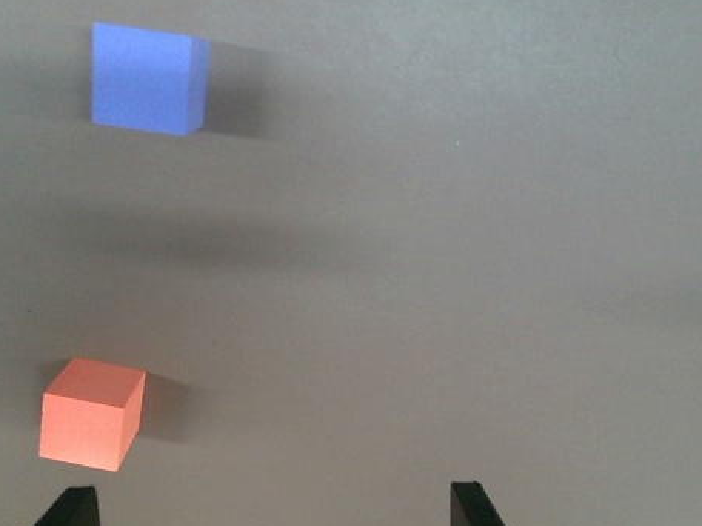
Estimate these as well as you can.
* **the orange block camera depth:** 438 mm
